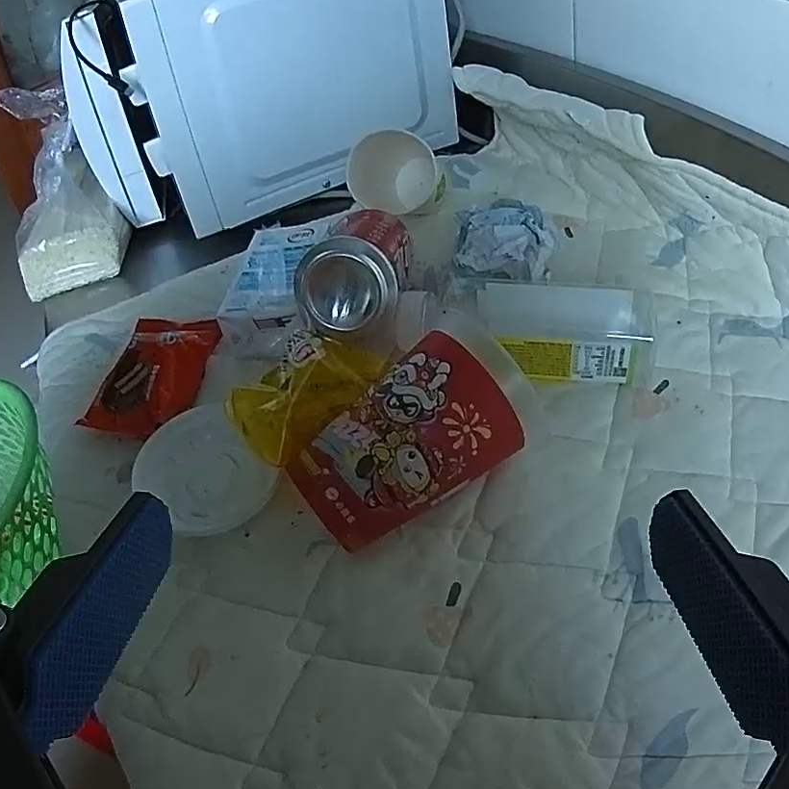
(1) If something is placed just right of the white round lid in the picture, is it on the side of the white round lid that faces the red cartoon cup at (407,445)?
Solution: Yes.
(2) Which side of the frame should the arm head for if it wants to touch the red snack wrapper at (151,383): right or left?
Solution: Left.
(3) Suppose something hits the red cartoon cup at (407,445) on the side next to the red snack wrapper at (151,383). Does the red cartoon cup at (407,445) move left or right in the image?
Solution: Right.
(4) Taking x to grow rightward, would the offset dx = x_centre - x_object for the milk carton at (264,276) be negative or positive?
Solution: Positive.
